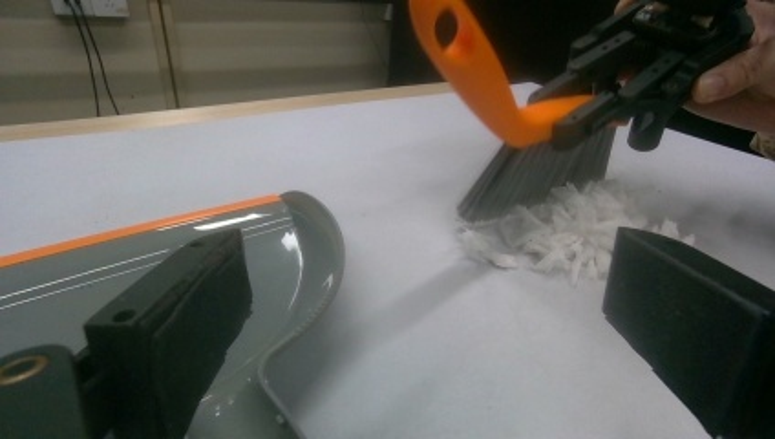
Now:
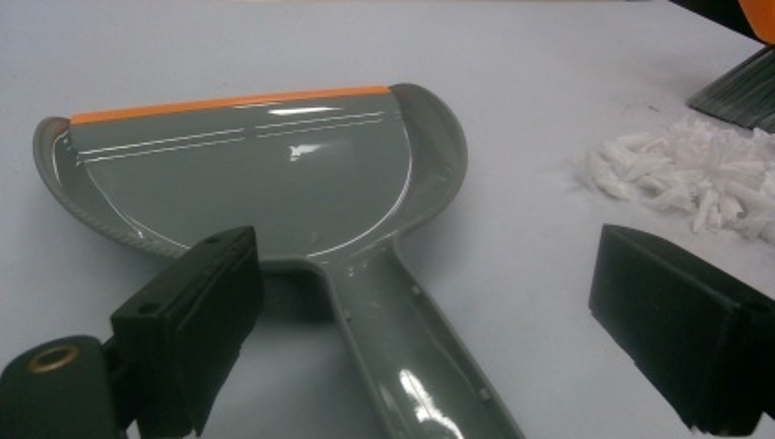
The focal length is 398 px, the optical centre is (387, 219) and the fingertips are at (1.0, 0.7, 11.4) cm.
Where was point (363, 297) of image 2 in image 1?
[228, 435]
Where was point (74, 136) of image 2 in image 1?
out of view
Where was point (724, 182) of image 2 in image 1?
[597, 237]
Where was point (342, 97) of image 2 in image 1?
[240, 210]
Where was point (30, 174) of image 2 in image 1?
out of view
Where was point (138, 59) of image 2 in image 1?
[11, 202]
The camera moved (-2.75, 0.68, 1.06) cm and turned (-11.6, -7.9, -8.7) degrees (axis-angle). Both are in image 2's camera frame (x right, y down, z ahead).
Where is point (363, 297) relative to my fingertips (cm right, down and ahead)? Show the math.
In image 1: (228, 435)
Lens distortion: small
Without the rotation = (228, 435) rotated by (11.6, 7.9, 8.7) degrees = (277, 314)
Shift in x = 277 - 363 = -86 px
Pixels from centre = 277 - 387 = -110 px
Depth = (focal length * move right - pixels from centre * move ahead) / shift = (398 * (-2.75) - (-110) * 1.06) / (-86) = (-1094.5 - (-116.6)) / (-86) = -977.9 / (-86) = 11.4 cm
Right of the camera = (x - centre x) * depth / focal length = (363 - 387) * 11.4 / 398 = -0.7 cm
Down from the camera = (y - centre y) * depth / focal length = (297 - 219) * 11.4 / 398 = 2.2 cm
From the fingertips = (right, down, depth) - fingertips = (-0.7, 2.2, 11.4) - (1.0, 0.7, 11.4) = (-1.7, 1.5, 0.0) cm
Would the fingertips close on that exact spot? maybe
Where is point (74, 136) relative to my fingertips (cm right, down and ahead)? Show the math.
In image 1: out of view, so can't triangulate
Depth by eye ~ 18.5 cm
Right of the camera ~ -14.8 cm
Down from the camera ~ -3.9 cm
From the fingertips = (right, down, depth) - fingertips = (-14.8, -3.9, 18.5) - (1.0, 0.7, 11.4) = (-15.8, -4.6, 7.1) cm
Would the fingertips close on that exact spot? no
